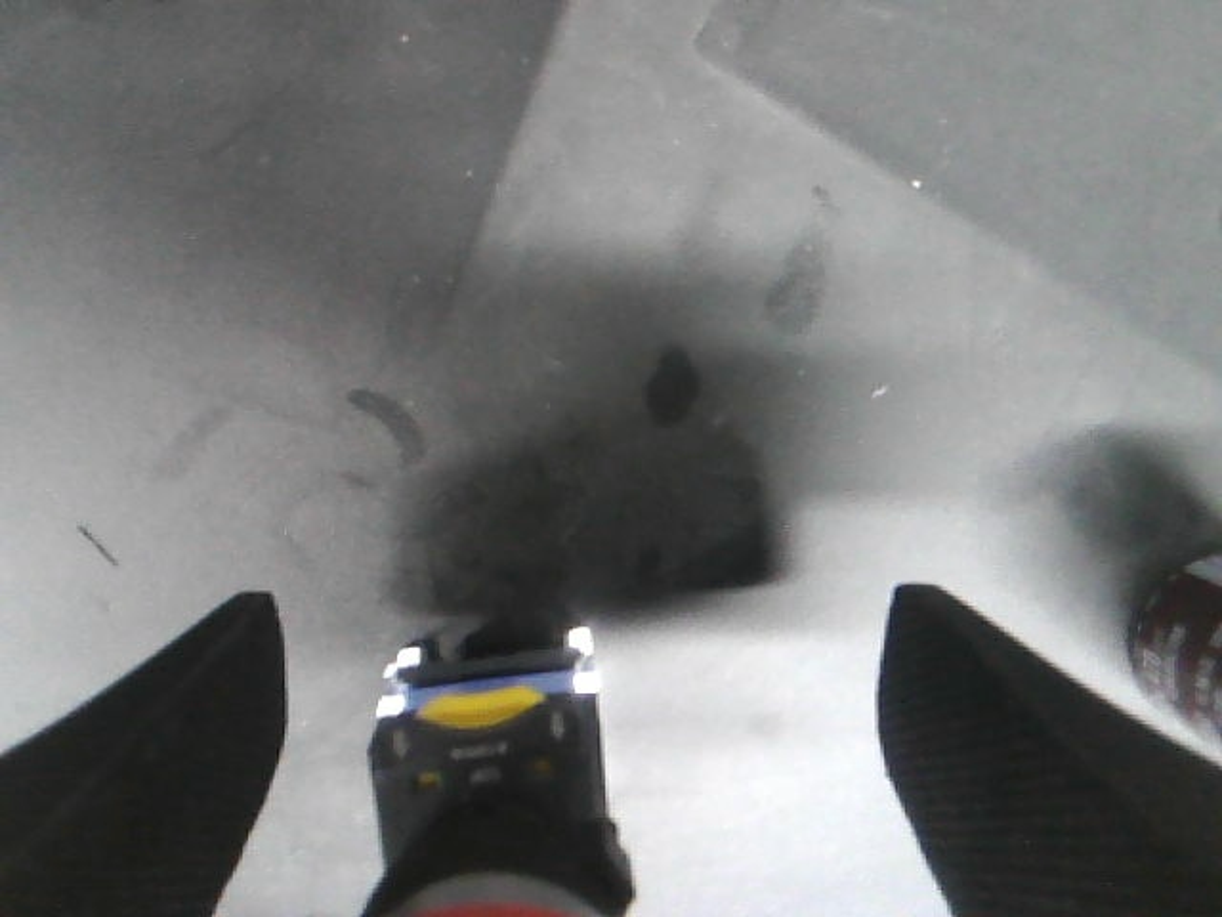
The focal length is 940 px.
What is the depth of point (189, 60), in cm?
13.7
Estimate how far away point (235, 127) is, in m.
0.139
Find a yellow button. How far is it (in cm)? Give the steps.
Pixel: (489, 707)
Edge pixels: (419, 718), (544, 701)
Size in pixels = √((544 − 419)² + (718 − 701)²) = 126 px
True size ≈ 1.4 cm
Distance = focal length × true size / size in pixels = 940 × 1.4 / 126 = 10.4 cm
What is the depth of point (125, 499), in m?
0.143
